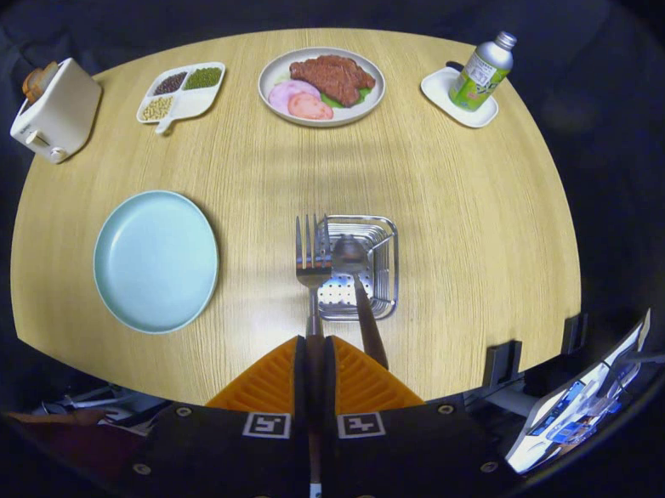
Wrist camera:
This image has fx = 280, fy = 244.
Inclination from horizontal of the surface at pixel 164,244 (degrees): 3
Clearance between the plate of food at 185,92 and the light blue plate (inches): 4.5
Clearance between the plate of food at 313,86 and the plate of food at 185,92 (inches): 2.8
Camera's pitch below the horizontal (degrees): 80
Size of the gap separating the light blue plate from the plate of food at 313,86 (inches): 7.6
